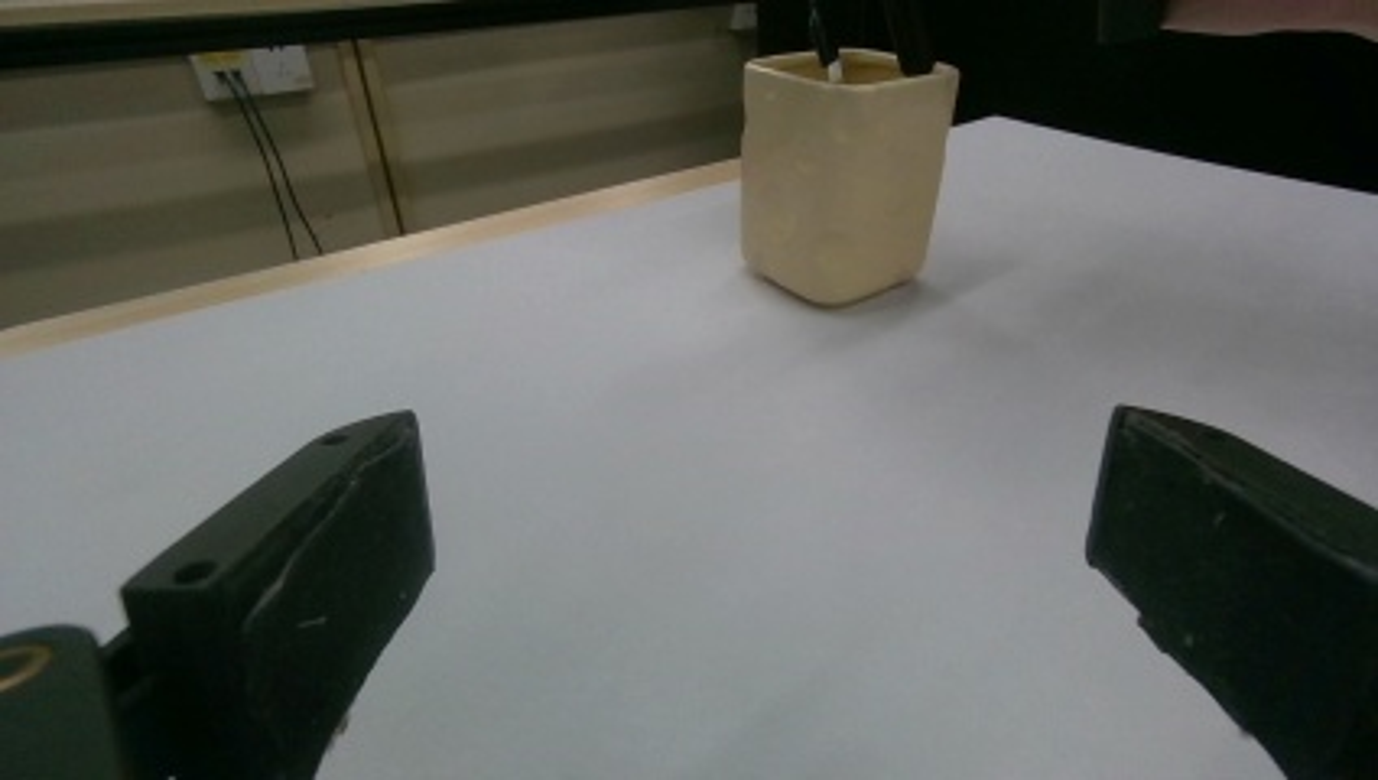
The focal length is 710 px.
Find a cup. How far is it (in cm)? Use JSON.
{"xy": [846, 173], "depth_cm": 31.6}
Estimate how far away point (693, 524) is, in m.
0.24
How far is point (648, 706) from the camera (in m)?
0.18
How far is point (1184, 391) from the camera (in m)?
0.30
